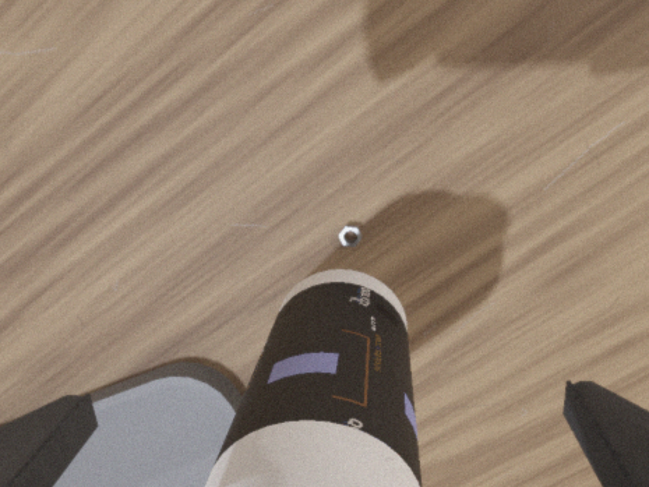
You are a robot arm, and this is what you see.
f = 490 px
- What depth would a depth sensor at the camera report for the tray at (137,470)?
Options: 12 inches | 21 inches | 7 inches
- 12 inches
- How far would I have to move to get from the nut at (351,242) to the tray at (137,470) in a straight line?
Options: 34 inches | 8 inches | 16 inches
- 8 inches
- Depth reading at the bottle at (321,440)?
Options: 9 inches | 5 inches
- 5 inches
